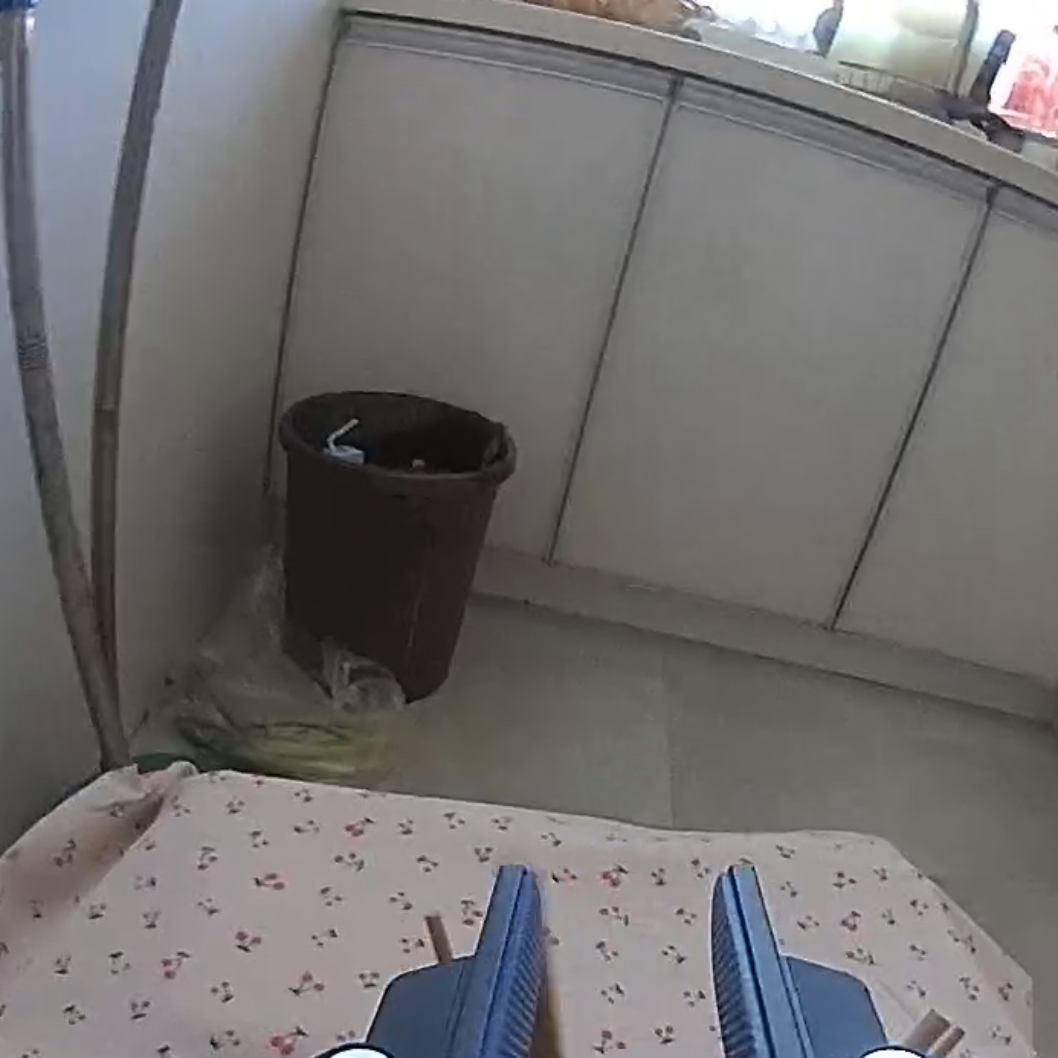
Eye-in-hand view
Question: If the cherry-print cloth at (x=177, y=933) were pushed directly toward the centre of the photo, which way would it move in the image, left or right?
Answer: right

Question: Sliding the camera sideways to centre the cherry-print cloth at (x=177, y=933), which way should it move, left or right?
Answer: left

